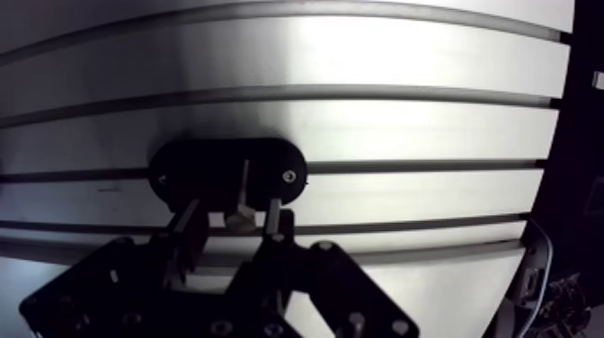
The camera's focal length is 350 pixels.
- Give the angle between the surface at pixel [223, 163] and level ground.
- approx. 36 degrees
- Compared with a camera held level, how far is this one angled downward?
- approx. 63 degrees
